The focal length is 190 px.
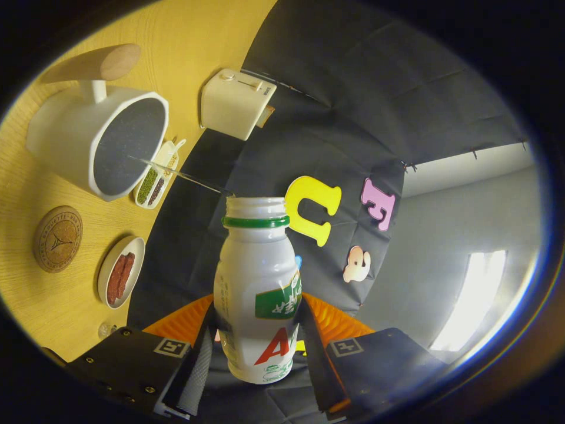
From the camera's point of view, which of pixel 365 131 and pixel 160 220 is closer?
pixel 160 220

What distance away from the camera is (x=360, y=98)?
77.8 cm

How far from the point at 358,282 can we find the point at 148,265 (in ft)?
3.53

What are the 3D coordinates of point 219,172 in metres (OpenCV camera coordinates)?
(-0.240, -0.180, 0.710)

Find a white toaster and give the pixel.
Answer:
(235, 103)

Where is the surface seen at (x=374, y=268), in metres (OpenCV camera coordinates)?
(0.591, 0.395, 1.076)

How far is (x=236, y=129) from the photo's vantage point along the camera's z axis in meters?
0.49

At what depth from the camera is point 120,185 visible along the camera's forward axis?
0.09 m

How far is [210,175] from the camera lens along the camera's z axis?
69.3cm

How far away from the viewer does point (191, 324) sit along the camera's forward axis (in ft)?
0.27

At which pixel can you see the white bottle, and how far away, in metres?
(257, 282), 0.093 metres

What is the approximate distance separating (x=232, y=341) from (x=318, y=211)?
2.741 ft

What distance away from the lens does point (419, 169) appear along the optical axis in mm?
1229

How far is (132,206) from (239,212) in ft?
1.16

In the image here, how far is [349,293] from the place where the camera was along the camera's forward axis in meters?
0.98

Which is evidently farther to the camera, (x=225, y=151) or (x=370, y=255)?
(x=370, y=255)

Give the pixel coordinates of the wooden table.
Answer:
[39, 300]

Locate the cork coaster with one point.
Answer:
(57, 238)

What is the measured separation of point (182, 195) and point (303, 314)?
0.67 metres

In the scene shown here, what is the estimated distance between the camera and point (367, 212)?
1.06m

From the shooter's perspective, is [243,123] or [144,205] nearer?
[144,205]

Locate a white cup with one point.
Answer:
(101, 138)
